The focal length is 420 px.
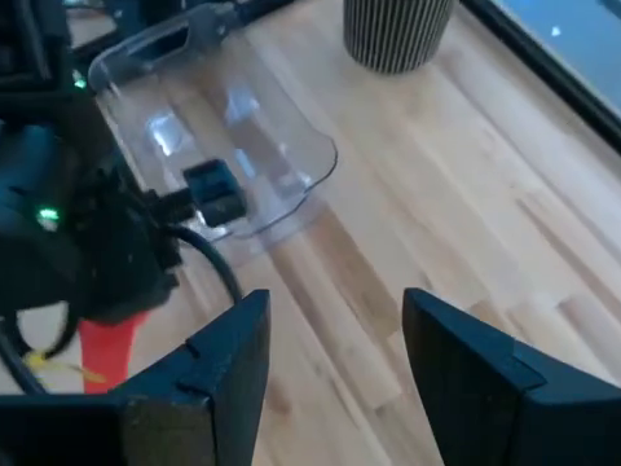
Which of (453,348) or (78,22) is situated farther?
(78,22)

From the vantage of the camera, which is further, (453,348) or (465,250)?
(465,250)

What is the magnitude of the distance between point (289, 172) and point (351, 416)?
0.272 metres

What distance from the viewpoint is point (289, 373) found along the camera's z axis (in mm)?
414

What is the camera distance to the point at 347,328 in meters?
0.429

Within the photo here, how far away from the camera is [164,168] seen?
1.649ft

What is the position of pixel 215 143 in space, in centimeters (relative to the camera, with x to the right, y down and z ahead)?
(-11.7, -11.1, 51.4)

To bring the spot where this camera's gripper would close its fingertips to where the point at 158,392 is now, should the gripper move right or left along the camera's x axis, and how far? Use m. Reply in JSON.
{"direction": "left", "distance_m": 0.029}

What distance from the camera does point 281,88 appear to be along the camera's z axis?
541 mm

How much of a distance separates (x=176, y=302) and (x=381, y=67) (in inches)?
14.91

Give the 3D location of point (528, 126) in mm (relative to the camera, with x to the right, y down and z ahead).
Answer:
(262, -128, 507)

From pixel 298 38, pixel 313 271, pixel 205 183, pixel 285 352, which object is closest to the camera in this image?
pixel 205 183

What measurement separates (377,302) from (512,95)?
1.038ft

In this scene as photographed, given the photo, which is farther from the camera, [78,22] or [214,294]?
[78,22]

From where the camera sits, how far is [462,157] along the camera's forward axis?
0.496m

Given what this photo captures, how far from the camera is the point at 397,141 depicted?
507 mm

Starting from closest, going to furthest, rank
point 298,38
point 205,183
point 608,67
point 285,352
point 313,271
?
point 205,183
point 285,352
point 313,271
point 298,38
point 608,67

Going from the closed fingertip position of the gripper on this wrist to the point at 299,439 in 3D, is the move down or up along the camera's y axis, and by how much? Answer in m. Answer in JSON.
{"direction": "down", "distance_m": 0.175}

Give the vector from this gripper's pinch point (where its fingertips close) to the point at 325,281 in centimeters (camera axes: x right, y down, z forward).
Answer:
(0.7, 3.3, 33.8)

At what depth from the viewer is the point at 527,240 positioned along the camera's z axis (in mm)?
457

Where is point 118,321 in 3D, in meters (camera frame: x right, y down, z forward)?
(-0.106, 0.049, 0.227)

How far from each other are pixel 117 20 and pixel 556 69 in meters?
0.571

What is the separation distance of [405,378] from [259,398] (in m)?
0.354

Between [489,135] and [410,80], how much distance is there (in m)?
0.121

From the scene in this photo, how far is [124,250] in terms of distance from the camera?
223 mm

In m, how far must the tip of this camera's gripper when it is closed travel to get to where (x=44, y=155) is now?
0.144

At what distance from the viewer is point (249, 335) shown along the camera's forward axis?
0.076 metres
